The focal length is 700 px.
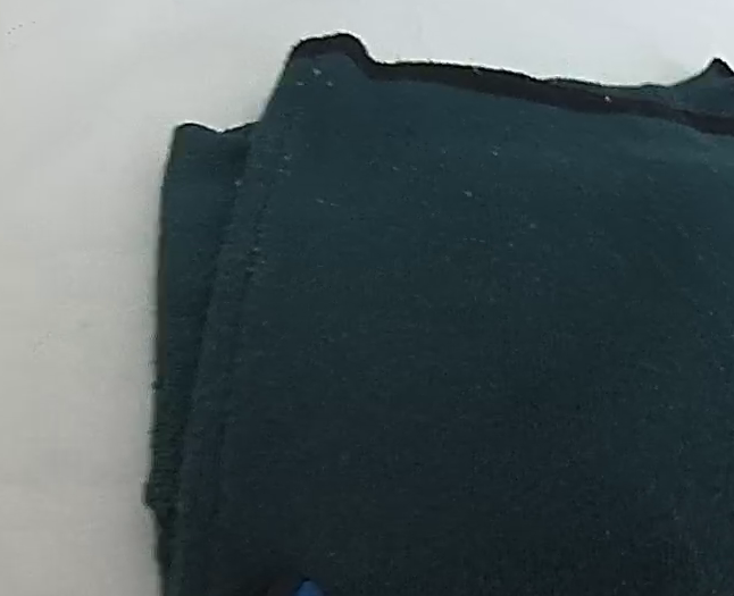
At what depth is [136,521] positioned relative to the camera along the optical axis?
0.146 metres

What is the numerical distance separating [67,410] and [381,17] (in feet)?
0.930

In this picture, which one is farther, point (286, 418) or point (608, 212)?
point (608, 212)

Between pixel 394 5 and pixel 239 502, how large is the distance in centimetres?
33.0

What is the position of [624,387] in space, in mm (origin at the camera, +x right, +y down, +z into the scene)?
(57, 20, 149)

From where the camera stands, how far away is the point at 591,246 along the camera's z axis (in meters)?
0.181

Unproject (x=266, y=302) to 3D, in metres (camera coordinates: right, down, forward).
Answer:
(-0.024, 0.001, 0.166)

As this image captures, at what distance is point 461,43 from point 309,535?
11.45 inches

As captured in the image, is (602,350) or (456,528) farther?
(602,350)

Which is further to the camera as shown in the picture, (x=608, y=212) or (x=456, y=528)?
(x=608, y=212)

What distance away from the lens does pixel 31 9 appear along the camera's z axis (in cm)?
40.9

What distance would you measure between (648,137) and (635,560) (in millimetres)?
164

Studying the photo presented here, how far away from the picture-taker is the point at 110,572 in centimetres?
13.7

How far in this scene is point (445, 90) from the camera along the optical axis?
24.3cm

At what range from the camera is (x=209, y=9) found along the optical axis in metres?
0.381

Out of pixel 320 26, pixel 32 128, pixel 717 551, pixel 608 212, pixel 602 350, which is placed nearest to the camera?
pixel 717 551

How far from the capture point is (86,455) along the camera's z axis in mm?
159

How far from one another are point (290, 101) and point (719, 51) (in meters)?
0.292

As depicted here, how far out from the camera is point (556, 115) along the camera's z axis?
0.239 metres

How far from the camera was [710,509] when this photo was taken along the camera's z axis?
0.127 m

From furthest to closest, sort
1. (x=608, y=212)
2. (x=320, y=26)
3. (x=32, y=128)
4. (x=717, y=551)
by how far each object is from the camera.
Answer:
(x=320, y=26), (x=32, y=128), (x=608, y=212), (x=717, y=551)

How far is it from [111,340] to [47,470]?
0.043 meters

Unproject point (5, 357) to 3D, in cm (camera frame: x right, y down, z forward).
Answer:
(-10.5, 1.3, 18.2)
